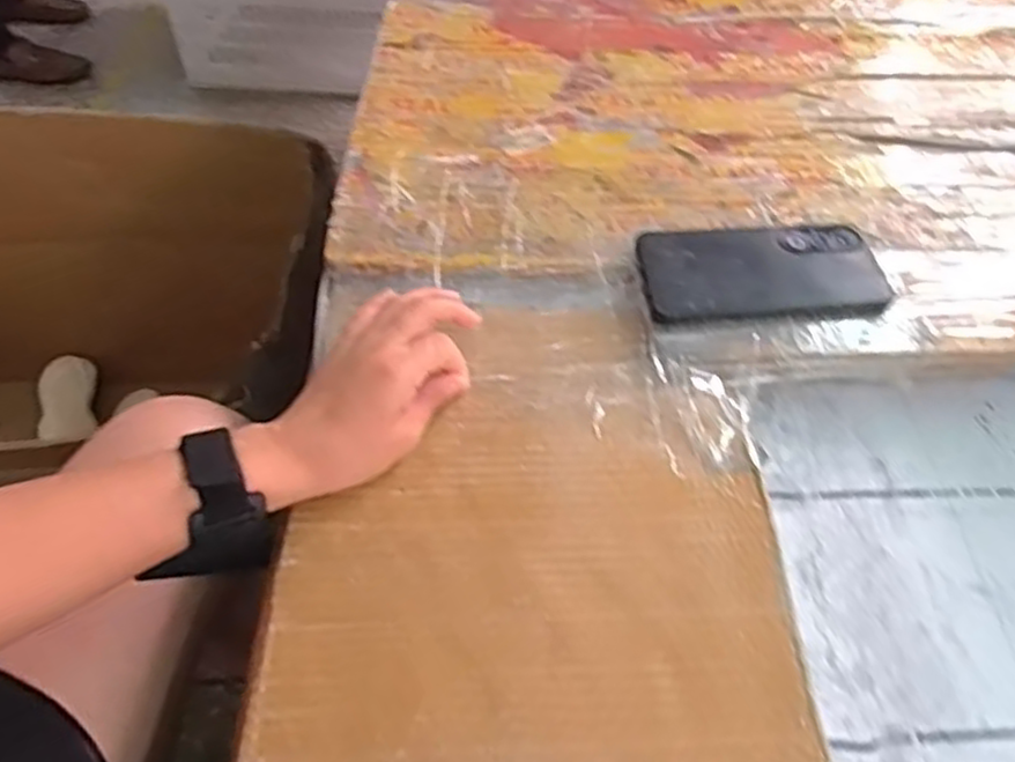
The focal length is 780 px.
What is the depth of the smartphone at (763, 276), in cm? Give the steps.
Edges: (640, 279), (881, 268)
True size across the line of sight ≈ 16.5 cm
Size in the image = sqrt((881 - 640)^2 + (279 - 268)^2) = 241 px
Distance from the camera = focal length * true size / size in the image = 780 * 16.5 / 241 = 53.4 cm
